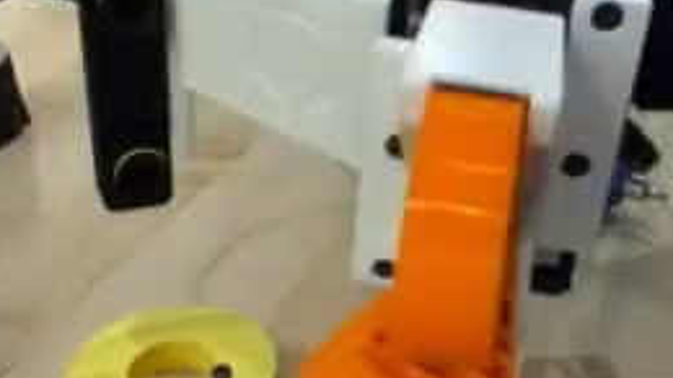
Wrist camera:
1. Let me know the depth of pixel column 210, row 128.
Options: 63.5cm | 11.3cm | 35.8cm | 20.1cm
63.5cm
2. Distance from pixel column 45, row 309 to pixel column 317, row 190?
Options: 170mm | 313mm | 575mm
170mm
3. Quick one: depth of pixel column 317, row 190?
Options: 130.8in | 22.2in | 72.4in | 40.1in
22.2in
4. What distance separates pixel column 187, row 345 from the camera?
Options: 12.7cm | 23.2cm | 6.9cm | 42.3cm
42.3cm
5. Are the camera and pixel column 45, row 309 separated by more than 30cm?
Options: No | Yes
Yes
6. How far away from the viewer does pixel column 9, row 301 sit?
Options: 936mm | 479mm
479mm
